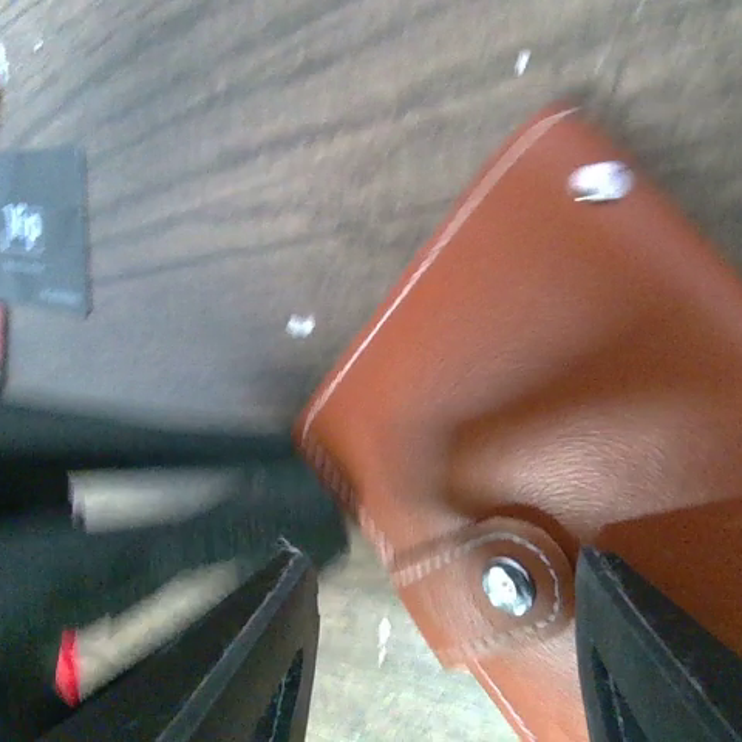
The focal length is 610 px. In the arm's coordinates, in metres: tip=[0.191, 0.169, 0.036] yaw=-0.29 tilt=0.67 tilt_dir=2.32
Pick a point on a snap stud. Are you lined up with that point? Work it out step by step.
Snap stud: at (509, 585)
Going straight down, the gripper lands at: (501, 550)
Error right in the image ~ 0.002 m
Error up in the image ~ -0.006 m
Image right, in the arm's axes = (cos(yaw), sin(yaw)) = (cos(-0.29), sin(-0.29)) = (0.958, -0.286)
Image up, in the arm's axes = (-sin(yaw), cos(yaw)) = (0.286, 0.958)
Move = error right * image right + error up * image up = 0.002 * (0.958, -0.286) + (-0.006) * (0.286, 0.958) = (0.000, -0.006) m
New position = tip + move = (0.191, 0.169) + (0.000, -0.006) = (0.191, 0.163) m
Length of the move = sqrt(0.000**2 + (-0.006)**2) = 0.006 m
Lined up (within 0.02 m)? 0.006 < 0.02, so yes
